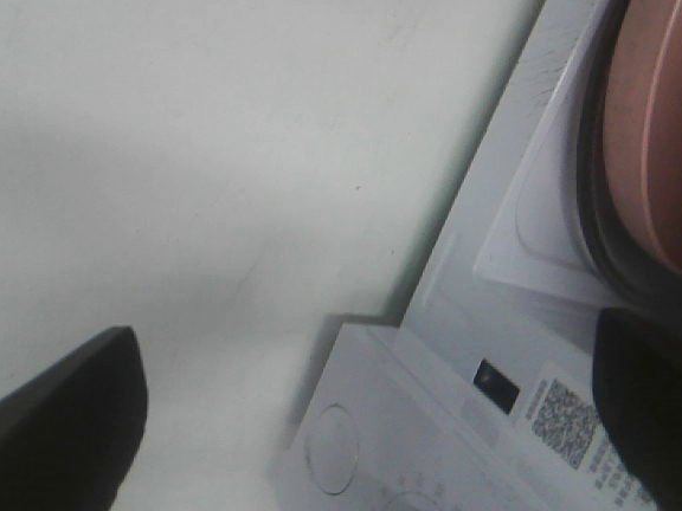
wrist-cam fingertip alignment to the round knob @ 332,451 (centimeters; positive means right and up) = [-0.9, -11.1]
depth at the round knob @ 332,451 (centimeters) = 24.7
